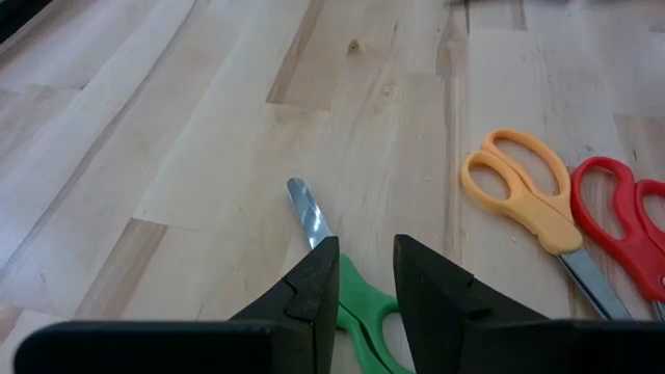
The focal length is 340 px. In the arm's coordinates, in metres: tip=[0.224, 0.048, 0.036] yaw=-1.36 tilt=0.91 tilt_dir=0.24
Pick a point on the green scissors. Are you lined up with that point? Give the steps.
Green scissors: at (366, 306)
Where the gripper would land if it went straight down: (362, 291)
Offset right in the image ≈ 0.001 m
Offset up in the image ≈ -0.007 m
Image right, in the arm's axes = (cos(yaw), sin(yaw)) = (cos(-1.36), sin(-1.36)) = (0.209, -0.978)
Image up, in the arm's axes = (-sin(yaw), cos(yaw)) = (0.978, 0.209)
Move = offset right × image right + offset up × image up = 0.001 × (0.209, -0.978) + (-0.007) × (0.978, 0.209) = (-0.007, -0.002) m
Goal = tip + move = (0.224, 0.048) + (-0.007, -0.002) = (0.217, 0.046) m
Length of the move = √((-0.007)² + (-0.002)²) = 0.007 m
Lined up (within 0.02 m)? 0.007 < 0.02, so yes
